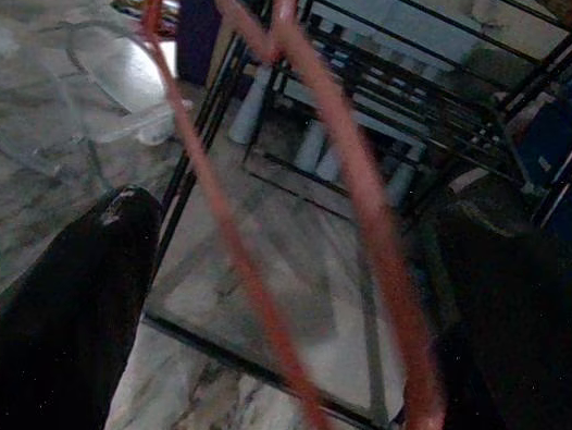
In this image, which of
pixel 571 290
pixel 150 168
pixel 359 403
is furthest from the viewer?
pixel 150 168

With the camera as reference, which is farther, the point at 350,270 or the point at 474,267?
the point at 350,270

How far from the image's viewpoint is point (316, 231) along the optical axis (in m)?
1.244

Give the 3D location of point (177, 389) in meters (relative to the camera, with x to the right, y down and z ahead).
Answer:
(-0.190, 0.305, 0.773)

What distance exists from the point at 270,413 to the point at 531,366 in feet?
2.653

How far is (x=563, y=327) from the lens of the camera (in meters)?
0.066

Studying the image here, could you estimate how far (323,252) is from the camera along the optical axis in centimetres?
118.8

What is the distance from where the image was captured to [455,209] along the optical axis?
9.9 cm

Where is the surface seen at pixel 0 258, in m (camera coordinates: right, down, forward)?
(-0.555, 0.085, 0.830)

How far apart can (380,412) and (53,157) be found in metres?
0.948

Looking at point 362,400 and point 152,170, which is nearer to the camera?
point 362,400

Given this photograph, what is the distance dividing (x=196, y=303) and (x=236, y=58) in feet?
1.657

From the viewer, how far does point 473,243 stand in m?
0.087

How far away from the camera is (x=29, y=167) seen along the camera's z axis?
101.1cm

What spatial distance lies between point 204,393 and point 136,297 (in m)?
0.769

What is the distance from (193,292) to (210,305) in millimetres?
47

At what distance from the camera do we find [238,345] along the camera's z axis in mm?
885

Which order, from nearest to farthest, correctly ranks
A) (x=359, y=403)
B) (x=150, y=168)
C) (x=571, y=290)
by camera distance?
(x=571, y=290) → (x=359, y=403) → (x=150, y=168)

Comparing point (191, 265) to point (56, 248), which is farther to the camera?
point (191, 265)

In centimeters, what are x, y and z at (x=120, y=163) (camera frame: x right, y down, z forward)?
(-44.0, -13.6, 114.5)

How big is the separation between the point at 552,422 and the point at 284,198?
1.235 m

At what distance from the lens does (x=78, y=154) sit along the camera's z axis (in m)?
1.110

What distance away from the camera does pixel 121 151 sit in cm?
118.4
